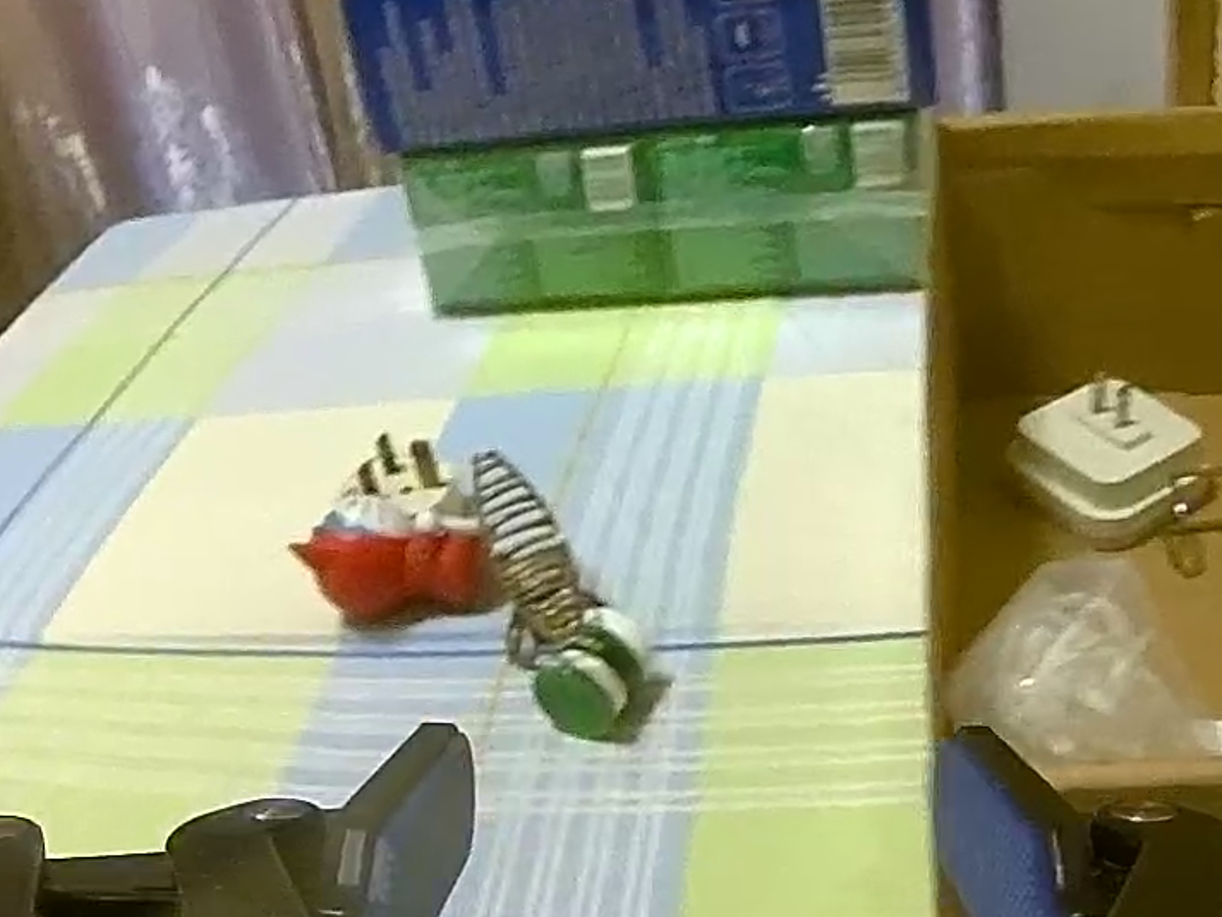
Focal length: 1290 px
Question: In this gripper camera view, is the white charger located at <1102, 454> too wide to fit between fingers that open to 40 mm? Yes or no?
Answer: Yes.

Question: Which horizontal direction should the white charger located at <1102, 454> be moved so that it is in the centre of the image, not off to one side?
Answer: Left.

